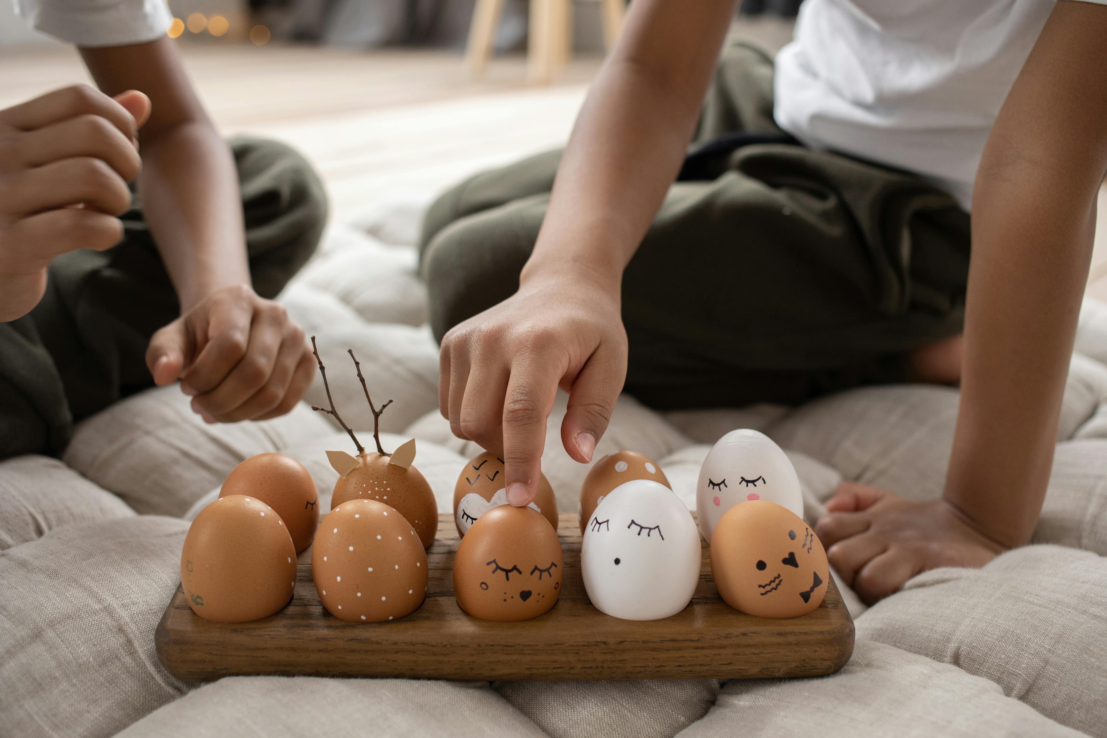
### How far does the brown egg with white dot @ (x=368, y=563) sit from the white egg @ (x=641, y=552)?
1: 4.0 inches 2: 8.0 inches 3: 15.9 inches
1

### Depth to the brown egg with white dot @ (x=368, y=563), please.
1: 28.5 inches 2: 17.7 inches
2

### Estimate how far the brown egg @ (x=238, y=561) lies from the olive green trousers @ (x=738, y=261) in the physical scene.
1: 14.9 inches 2: 31.2 inches
1

### How much distance separates the camera from point (x=6, y=413)?
1: 12.9 inches 2: 23.6 inches
2

### How far away does the white egg @ (x=641, y=552) sit from the point where this was shot?
1: 62.3 inches 2: 17.6 inches 3: 33.1 inches
2

### Which is nearest the camera out of the brown egg with antlers @ (x=380, y=469) and the olive green trousers @ (x=738, y=261)?
1: the olive green trousers 2: the brown egg with antlers
2

